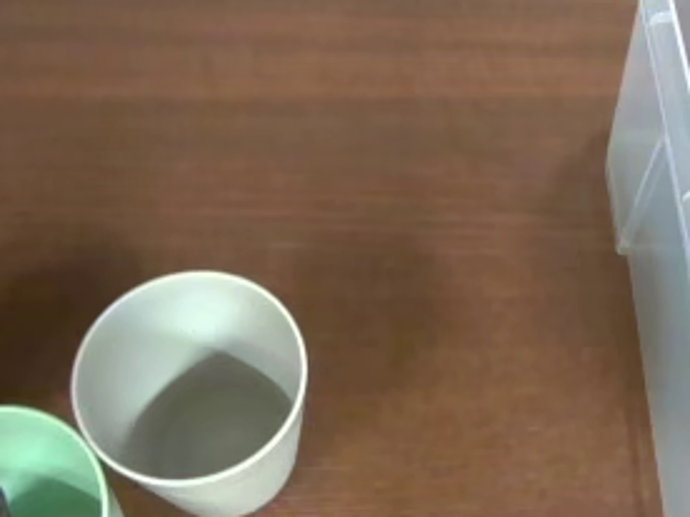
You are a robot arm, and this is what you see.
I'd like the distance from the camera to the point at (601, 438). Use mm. That's 345 mm.
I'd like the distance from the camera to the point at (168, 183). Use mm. That's 429 mm.
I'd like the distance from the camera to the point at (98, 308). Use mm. That's 390 mm.
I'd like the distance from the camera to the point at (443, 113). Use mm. That's 448 mm.
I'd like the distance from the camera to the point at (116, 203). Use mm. That's 423 mm.
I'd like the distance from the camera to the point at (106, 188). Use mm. That's 428 mm.
